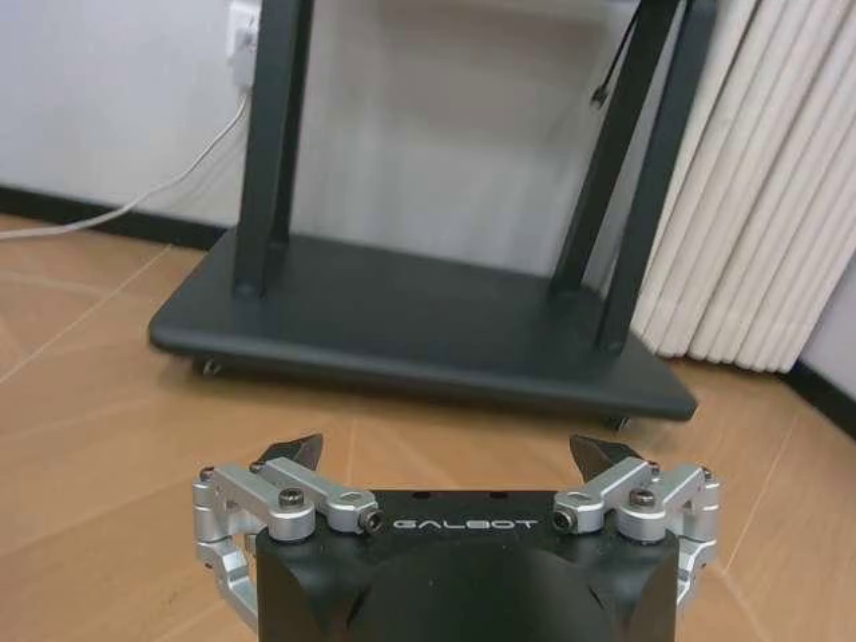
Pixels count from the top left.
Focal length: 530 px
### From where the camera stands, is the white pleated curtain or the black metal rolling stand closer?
Looking at the white pleated curtain and the black metal rolling stand, what sits nearer the lens is the black metal rolling stand.

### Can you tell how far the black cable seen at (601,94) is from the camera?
The camera sees the black cable seen at (601,94) at a depth of 81.3 cm.

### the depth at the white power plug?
The range from the camera to the white power plug is 85.7 cm.

